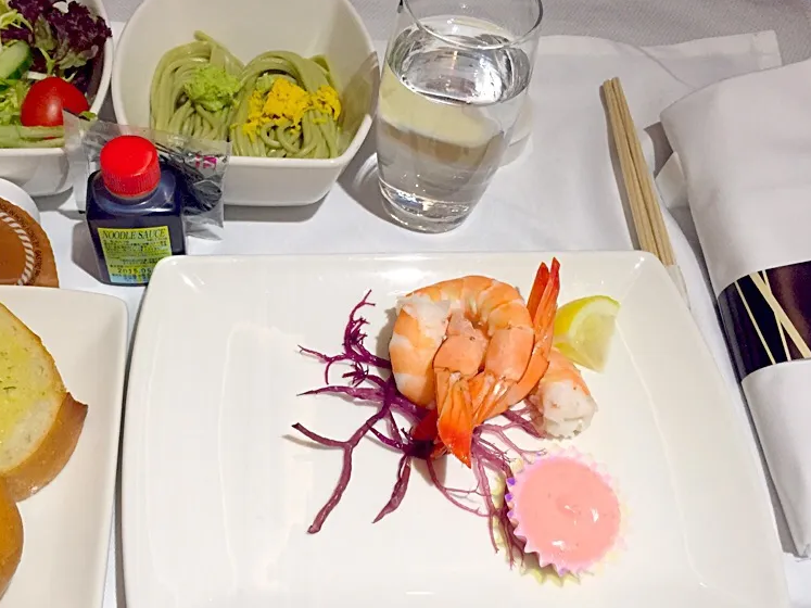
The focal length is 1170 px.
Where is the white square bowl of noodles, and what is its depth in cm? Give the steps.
Pixel: (251, 61)
Edge pixels: (125, 28), (368, 128)
Span in pixels = sqrt((368 - 125)**2 + (128 - 28)**2) = 263 px
Actual span ~ 9.8 cm
Distance from the camera = focal length * actual span / span in pixels = 1170 * 9.8 / 263 = 43.6 cm
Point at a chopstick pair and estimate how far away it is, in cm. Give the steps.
Pixel: (640, 182)
Edge pixels: (607, 80), (685, 298)
Span in pixels = sqrt((685 - 607)**2 + (298 - 80)**2) = 232 px
Actual span ~ 8.6 cm
Distance from the camera = focal length * actual span / span in pixels = 1170 * 8.6 / 232 = 43.4 cm
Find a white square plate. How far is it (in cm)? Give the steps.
Pixel: (426, 551)
Edge pixels: (127, 458), (773, 523)
Span in pixels = sqrt((773 - 127)**2 + (523 - 458)**2) = 649 px
Actual span ~ 19.7 cm
Distance from the camera = focal length * actual span / span in pixels = 1170 * 19.7 / 649 = 35.5 cm
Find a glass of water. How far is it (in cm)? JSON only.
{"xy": [453, 89], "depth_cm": 40.5}
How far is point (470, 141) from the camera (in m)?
0.395
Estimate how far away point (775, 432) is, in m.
0.376
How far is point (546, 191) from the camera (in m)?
0.445
